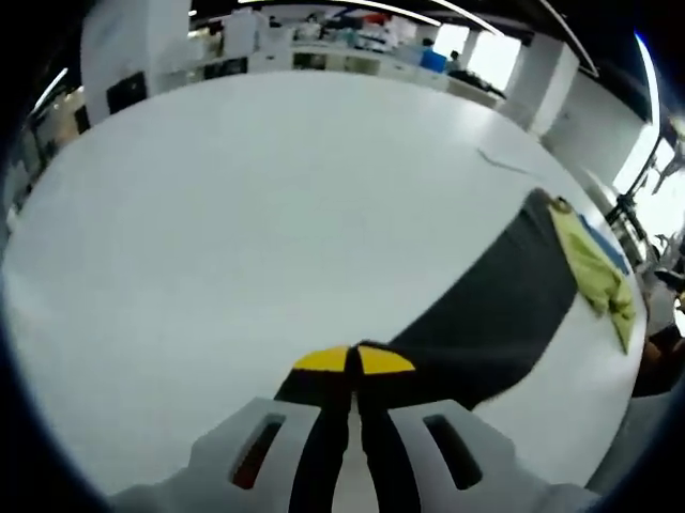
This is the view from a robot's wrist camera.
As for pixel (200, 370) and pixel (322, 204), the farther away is pixel (322, 204).
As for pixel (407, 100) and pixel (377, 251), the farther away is pixel (407, 100).
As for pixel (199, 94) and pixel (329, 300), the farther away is pixel (199, 94).
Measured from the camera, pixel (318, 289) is 15.0 cm away.
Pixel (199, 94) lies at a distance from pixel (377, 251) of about 73.4 cm.
